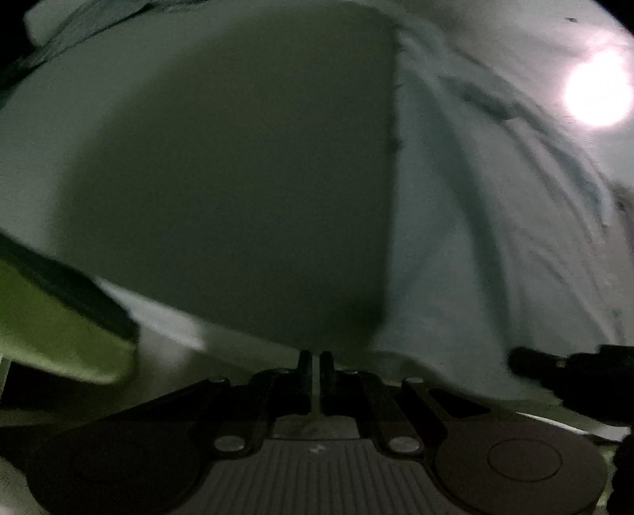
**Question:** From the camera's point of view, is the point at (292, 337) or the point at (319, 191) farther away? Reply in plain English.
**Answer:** The point at (319, 191), I'd say.

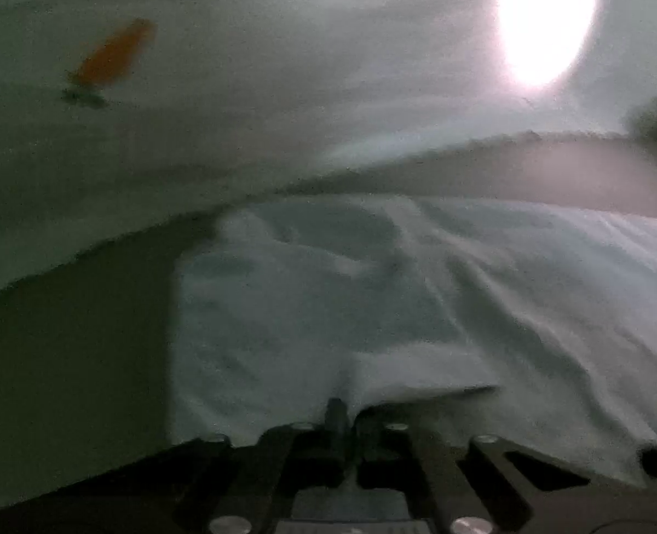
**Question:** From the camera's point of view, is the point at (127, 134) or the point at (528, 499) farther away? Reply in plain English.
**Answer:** The point at (127, 134), I'd say.

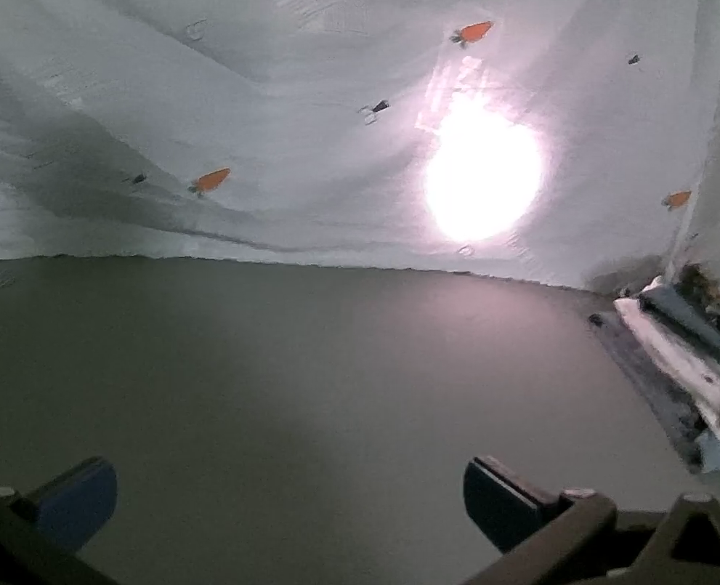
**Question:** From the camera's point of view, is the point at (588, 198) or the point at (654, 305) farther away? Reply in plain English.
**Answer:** The point at (588, 198), I'd say.

